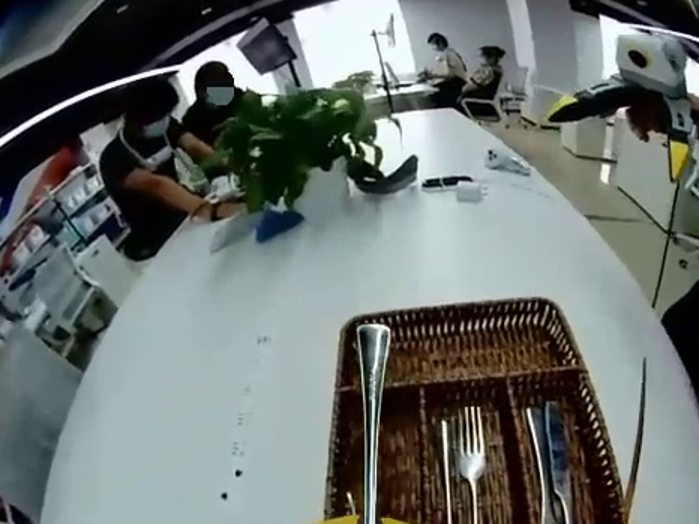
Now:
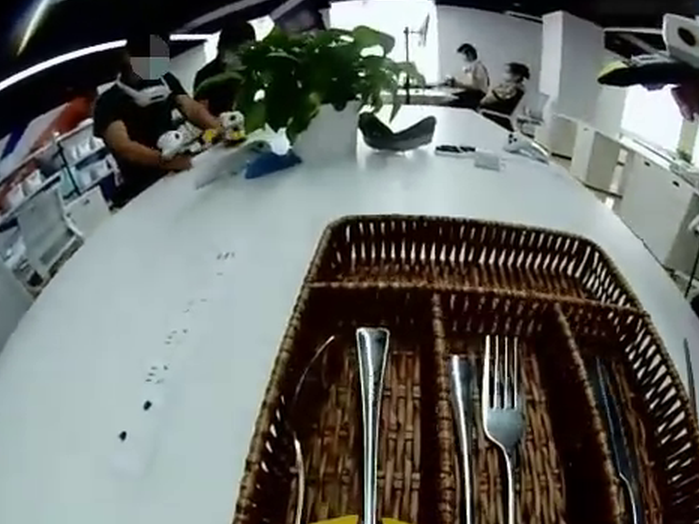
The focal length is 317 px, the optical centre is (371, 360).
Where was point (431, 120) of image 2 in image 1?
[413, 160]
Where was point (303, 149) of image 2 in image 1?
[302, 206]
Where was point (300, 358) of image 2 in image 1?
[341, 439]
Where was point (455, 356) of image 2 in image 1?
[442, 419]
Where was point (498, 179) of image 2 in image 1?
[481, 212]
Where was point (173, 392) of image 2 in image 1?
[254, 462]
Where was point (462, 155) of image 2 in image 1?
[445, 189]
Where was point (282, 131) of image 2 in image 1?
[281, 200]
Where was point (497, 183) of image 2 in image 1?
[480, 219]
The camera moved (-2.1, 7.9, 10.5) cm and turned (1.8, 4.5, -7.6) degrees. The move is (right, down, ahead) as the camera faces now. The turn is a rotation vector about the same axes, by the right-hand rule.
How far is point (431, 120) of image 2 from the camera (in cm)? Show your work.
Same point in image 1: (413, 160)
Lens distortion: too large to triangulate
Depth ≈ 49.5 cm
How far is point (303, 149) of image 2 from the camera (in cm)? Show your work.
Same point in image 1: (302, 206)
Lens distortion: too large to triangulate
Depth ≈ 51.1 cm
